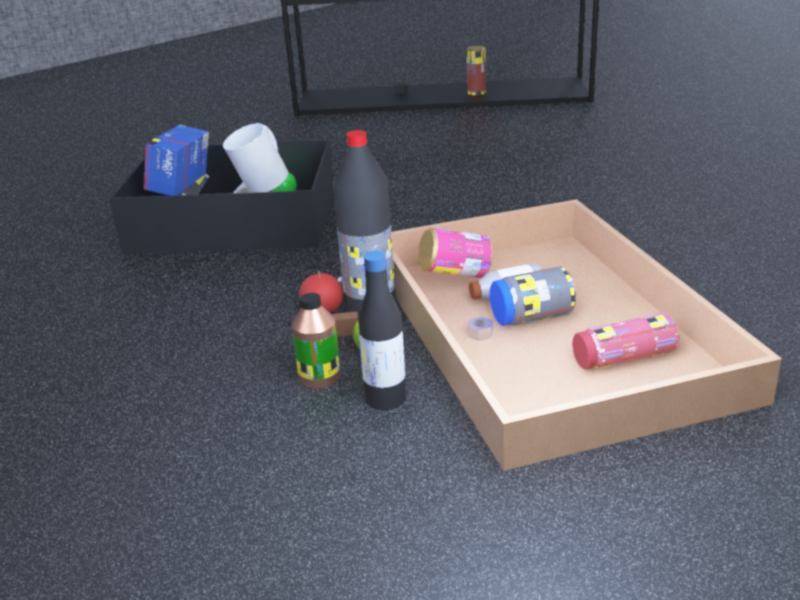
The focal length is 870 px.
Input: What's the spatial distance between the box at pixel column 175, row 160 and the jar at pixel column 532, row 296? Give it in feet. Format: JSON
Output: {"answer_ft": 2.6}
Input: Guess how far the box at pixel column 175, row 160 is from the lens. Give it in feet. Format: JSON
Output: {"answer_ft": 5.6}
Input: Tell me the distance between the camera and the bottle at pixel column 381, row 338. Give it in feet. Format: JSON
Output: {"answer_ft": 3.9}
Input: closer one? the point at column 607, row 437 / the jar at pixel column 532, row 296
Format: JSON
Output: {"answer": "point at column 607, row 437"}
